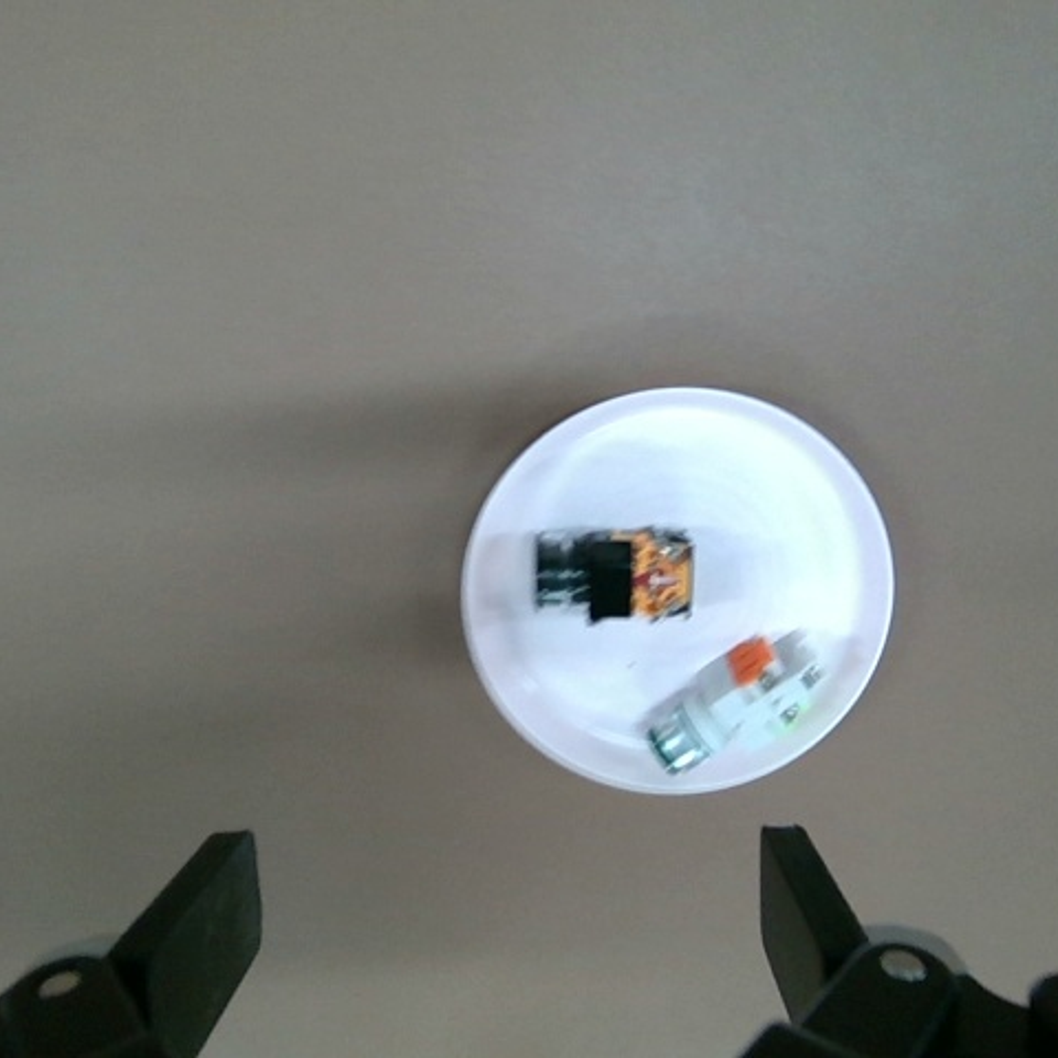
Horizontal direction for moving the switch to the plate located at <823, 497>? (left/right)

right

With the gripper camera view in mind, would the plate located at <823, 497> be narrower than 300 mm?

Yes.

